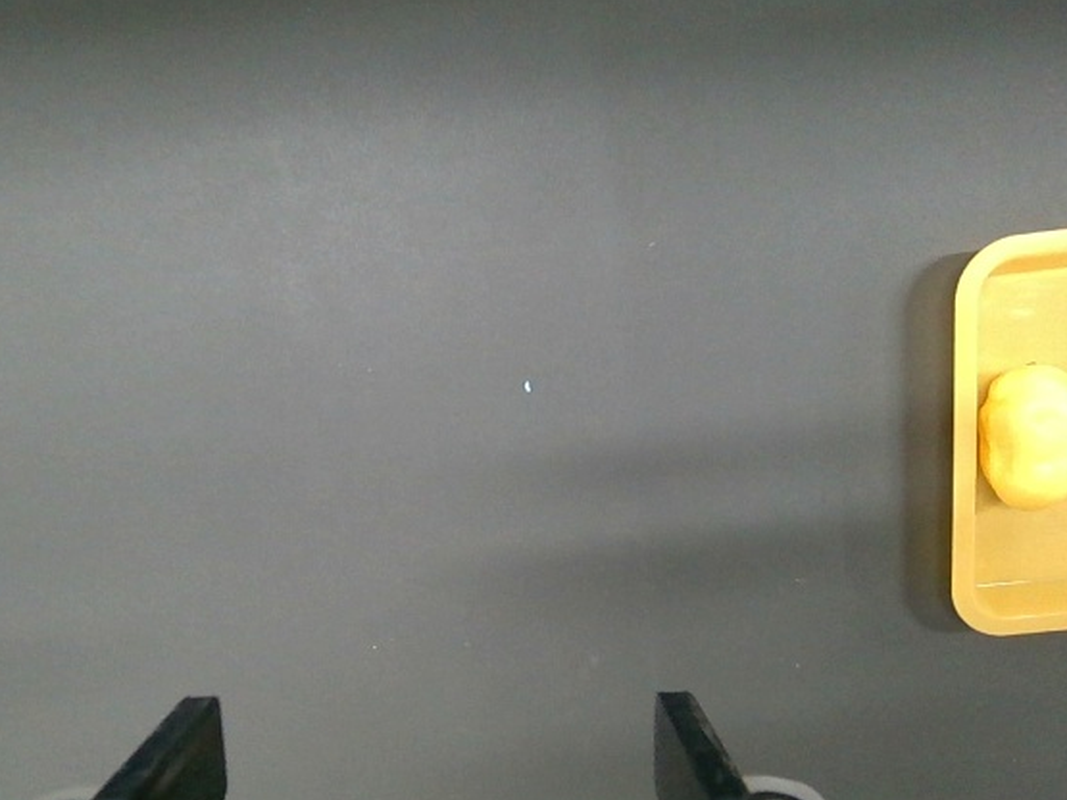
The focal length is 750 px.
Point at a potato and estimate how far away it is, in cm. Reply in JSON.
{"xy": [1037, 437], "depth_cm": 45.1}
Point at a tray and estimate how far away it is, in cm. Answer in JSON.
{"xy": [1021, 599], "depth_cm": 51.4}
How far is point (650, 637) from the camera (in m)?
0.54
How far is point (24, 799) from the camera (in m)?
0.58
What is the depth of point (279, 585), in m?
0.54
